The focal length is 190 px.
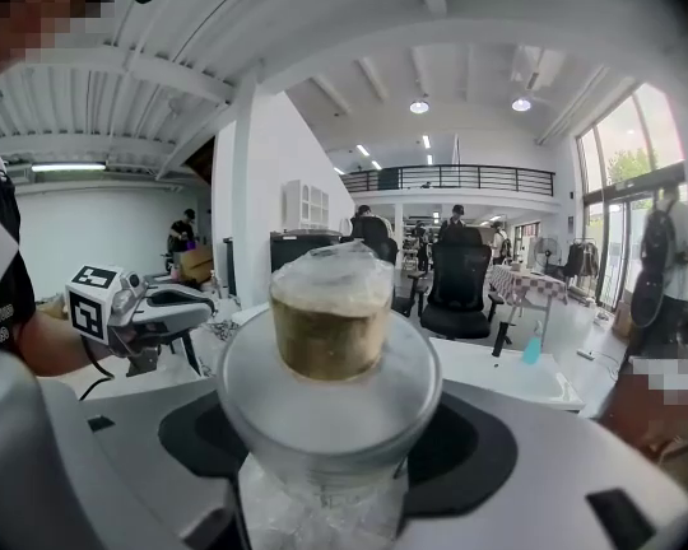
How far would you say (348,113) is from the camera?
6062 millimetres

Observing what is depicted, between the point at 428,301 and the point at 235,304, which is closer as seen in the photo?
the point at 235,304

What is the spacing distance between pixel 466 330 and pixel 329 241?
4.033ft

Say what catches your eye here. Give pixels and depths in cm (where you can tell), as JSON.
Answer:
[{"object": "white sink counter", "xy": [501, 367], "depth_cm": 72.9}, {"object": "bottle", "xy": [330, 326]}]

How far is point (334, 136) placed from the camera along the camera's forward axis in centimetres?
674.2

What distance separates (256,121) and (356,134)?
22.369ft

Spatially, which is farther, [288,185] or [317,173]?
[317,173]

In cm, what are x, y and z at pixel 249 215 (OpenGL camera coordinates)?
(-74.3, 47.3, -138.5)

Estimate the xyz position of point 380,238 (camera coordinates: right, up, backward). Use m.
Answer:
(0.255, 0.254, -1.332)

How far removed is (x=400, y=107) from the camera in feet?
17.658

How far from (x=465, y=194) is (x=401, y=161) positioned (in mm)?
3277

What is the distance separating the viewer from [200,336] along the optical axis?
4.108 ft

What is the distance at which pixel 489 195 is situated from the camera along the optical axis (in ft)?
16.204

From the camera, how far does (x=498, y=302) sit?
114.1 centimetres

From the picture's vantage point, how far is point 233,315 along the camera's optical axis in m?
1.203

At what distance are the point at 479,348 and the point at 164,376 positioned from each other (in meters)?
2.694

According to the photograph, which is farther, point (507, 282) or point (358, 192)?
point (358, 192)

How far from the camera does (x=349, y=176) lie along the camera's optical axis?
7045 millimetres
